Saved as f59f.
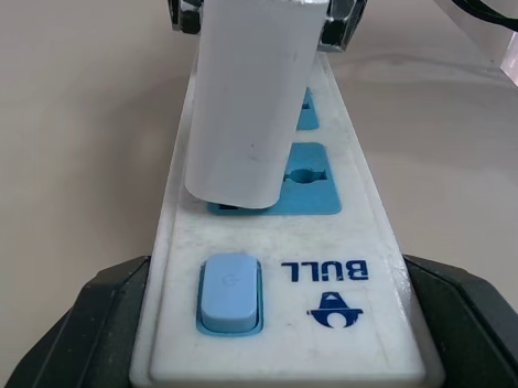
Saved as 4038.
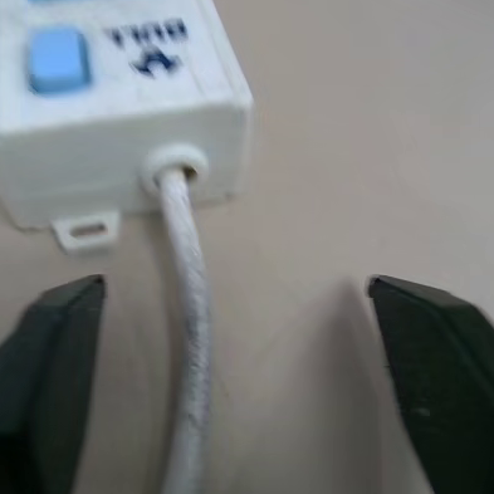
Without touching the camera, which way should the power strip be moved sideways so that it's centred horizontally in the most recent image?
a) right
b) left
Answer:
a) right
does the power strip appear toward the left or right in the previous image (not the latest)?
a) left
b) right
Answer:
b) right
